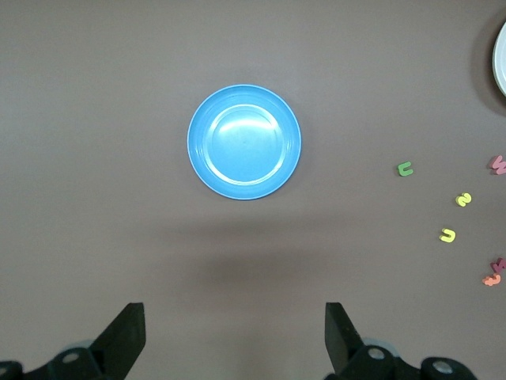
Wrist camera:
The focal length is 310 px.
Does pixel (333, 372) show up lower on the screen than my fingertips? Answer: Yes.
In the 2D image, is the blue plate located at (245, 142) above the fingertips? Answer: Yes.
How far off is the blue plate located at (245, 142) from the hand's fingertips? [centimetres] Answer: The blue plate located at (245, 142) lies roughly 41.5 centimetres from the fingertips.
